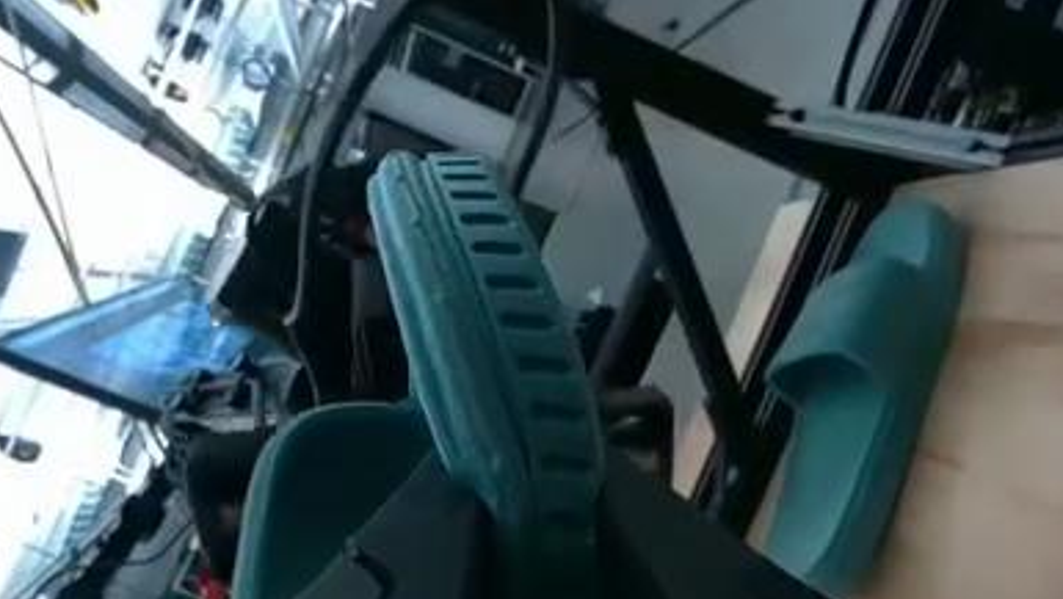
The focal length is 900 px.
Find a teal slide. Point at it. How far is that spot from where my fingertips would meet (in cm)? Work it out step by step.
Where the fingertips would meet: pixel (521, 480), depth ≈ 11.0 cm
Teal slide: pixel (862, 354), depth ≈ 50.9 cm
Forward = object depth − fingertip depth = 50.9 − 11.0 = 39.9 cm
Right of the fingertips ≈ 23.2 cm
Down from the fingertips ≈ -0.1 cm
Total distance = √(forward² + right² + down²) = √(39.9² + 23.2² + (-0.1)²) = 46.2 cm
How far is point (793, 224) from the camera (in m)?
0.772
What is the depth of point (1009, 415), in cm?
45.4
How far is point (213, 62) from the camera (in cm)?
440.5
